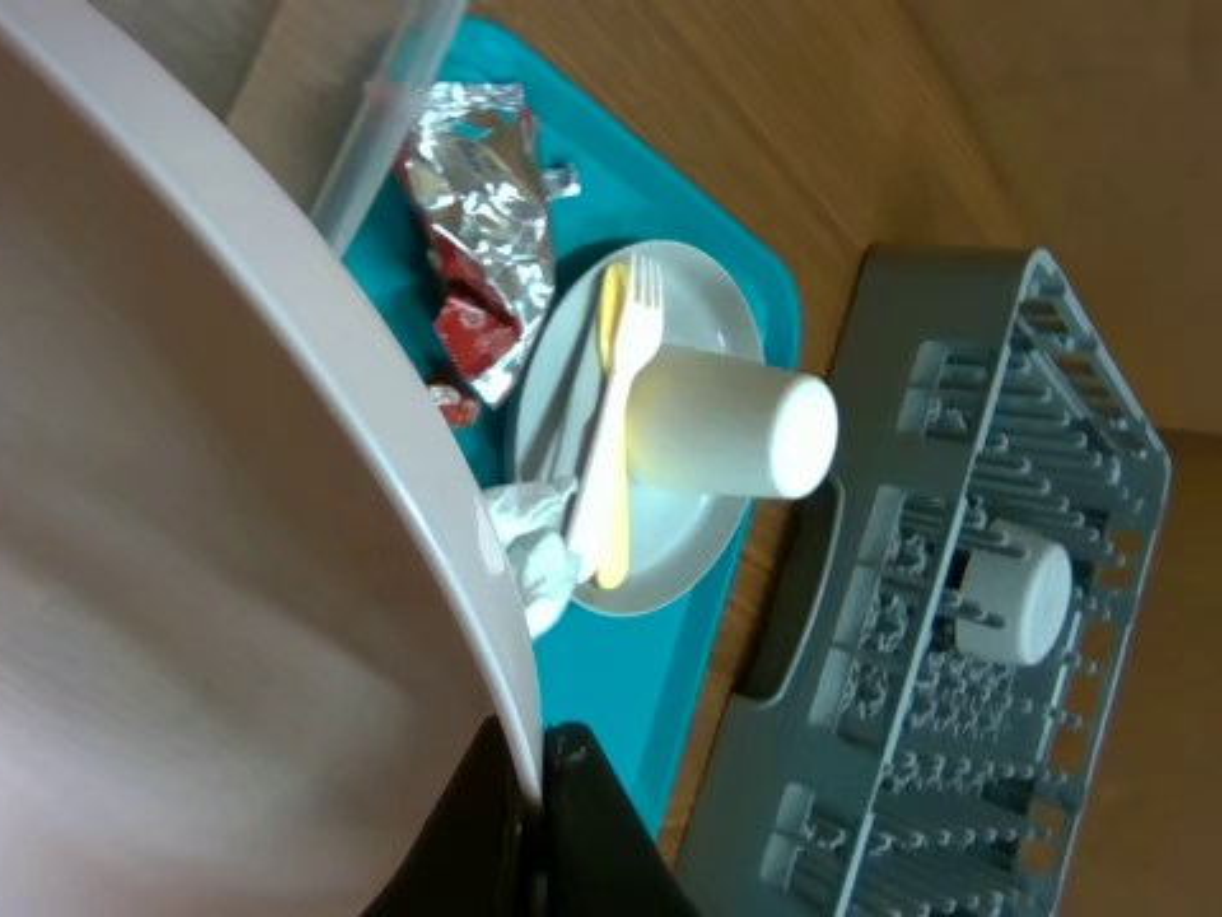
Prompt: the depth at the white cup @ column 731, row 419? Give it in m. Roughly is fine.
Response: About 0.37 m

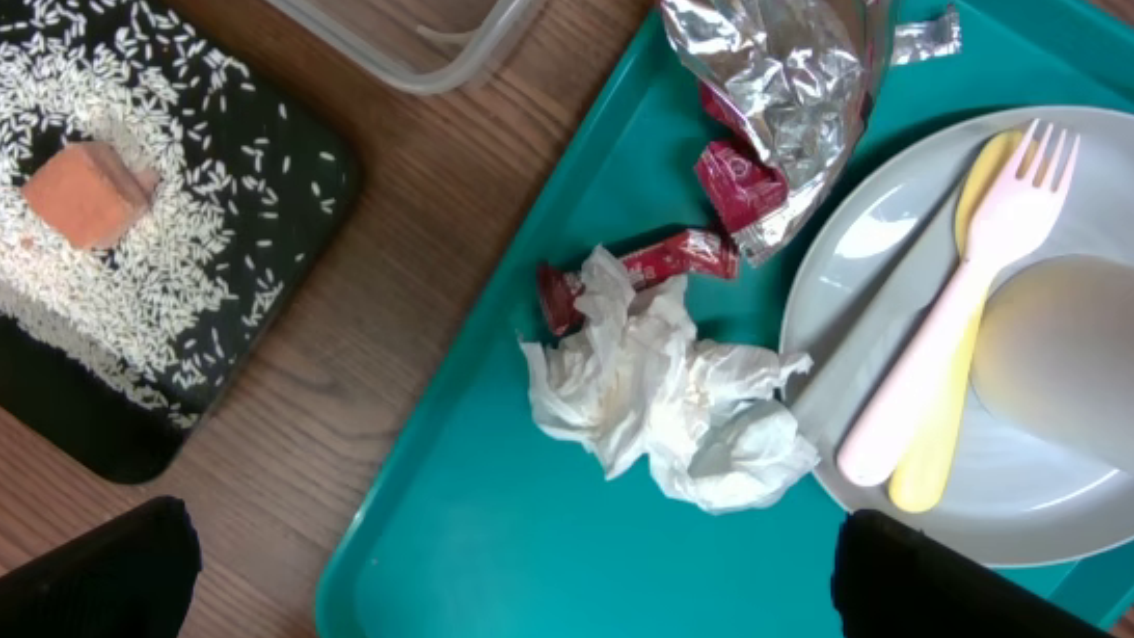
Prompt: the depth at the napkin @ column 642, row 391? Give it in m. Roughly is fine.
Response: About 0.25 m

